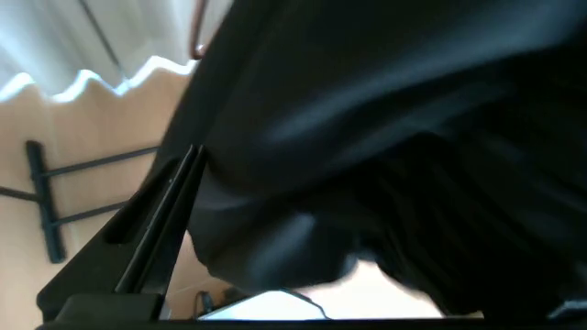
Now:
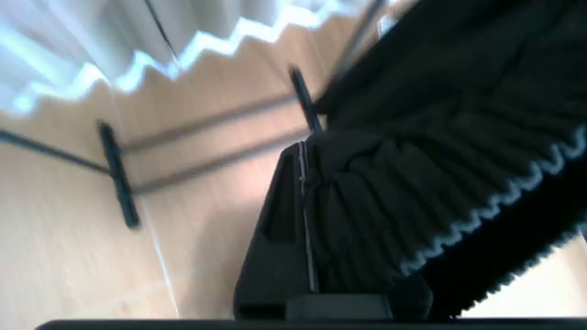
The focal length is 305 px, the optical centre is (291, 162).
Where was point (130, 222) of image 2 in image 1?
[54, 256]
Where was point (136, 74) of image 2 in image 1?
[77, 88]
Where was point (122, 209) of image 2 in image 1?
[46, 241]
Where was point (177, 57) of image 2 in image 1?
[128, 78]
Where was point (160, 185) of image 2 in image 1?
[95, 213]
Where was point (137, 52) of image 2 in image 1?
[80, 68]
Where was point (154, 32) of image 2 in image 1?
[100, 51]
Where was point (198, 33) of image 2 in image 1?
[152, 54]
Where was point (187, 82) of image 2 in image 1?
[136, 104]
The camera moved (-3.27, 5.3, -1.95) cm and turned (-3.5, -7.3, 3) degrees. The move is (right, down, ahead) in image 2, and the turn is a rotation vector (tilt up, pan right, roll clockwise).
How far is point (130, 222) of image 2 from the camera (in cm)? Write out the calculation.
In image 1: (54, 256)
Lens distortion: small
With the camera's turn undone = (54, 256) rotated by (3.5, 7.3, -3) degrees = (118, 239)
Parallax in y = 239 - 222 = 17 px
Pixels from centre = 239 - 162 = 77 px
Depth = (focal length × move down - pixels from centre × move ahead) / parallax = (305 × 5.3 - 77 × (-1.95)) / 17 = (1616.5 - (-150.15)) / 17 = 1766.65 / 17 = 103.9 cm
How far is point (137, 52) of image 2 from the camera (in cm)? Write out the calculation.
In image 1: (80, 68)
Lens distortion: small
With the camera's turn undone = (80, 68) rotated by (3.5, 7.3, -3) degrees = (125, 65)
Parallax in y = 65 - 52 = 13 px
Pixels from centre = 65 - 162 = -97 px
Depth = (focal length × move down - pixels from centre × move ahead) / parallax = (305 × 5.3 - (-97) × (-1.95)) / 13 = (1616.5 - 189.15) / 13 = 1427.35 / 13 = 109.8 cm
